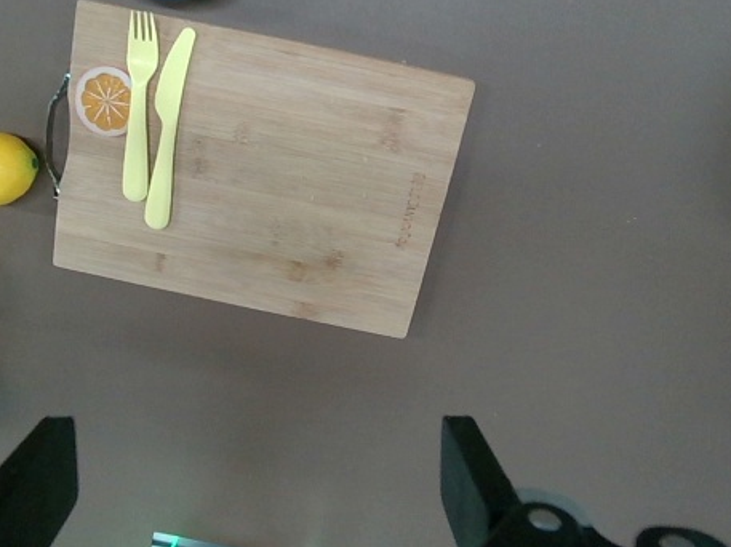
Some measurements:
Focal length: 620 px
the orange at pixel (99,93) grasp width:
5 centimeters
